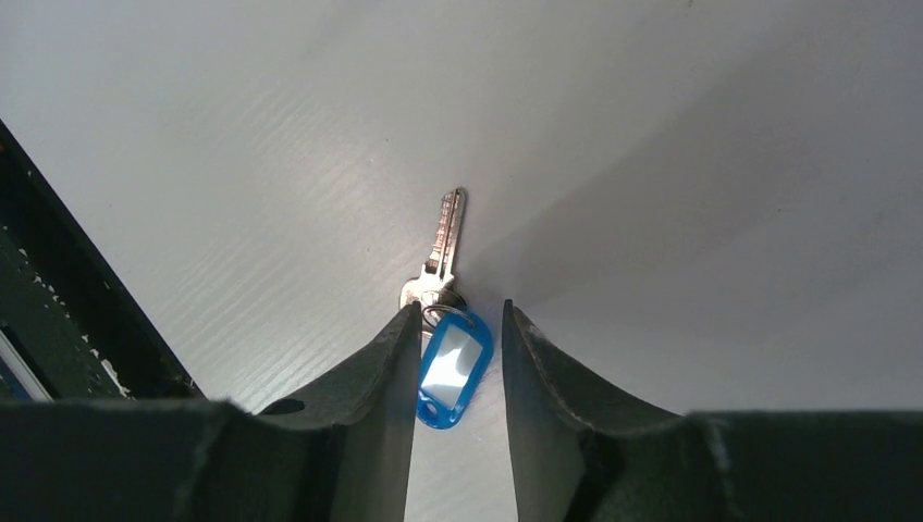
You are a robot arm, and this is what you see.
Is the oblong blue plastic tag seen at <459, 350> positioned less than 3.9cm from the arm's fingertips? Yep.
